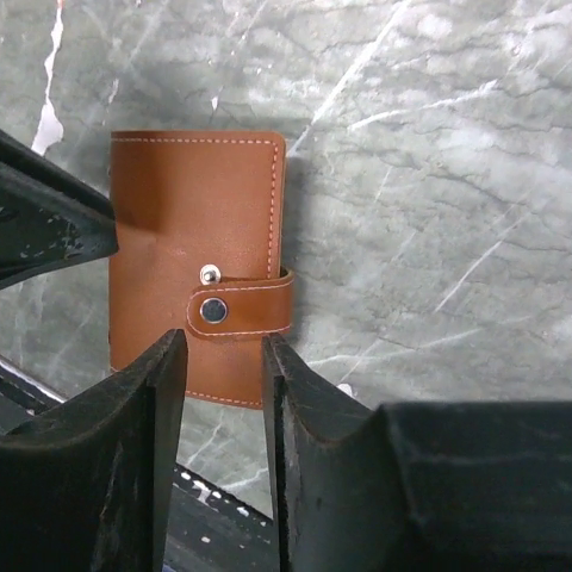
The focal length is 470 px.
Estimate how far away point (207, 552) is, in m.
0.23
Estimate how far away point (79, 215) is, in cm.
15.0
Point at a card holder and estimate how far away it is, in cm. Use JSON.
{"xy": [194, 238], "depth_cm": 17.6}
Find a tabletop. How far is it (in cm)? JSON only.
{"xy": [447, 179], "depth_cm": 15.6}
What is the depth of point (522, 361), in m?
0.16
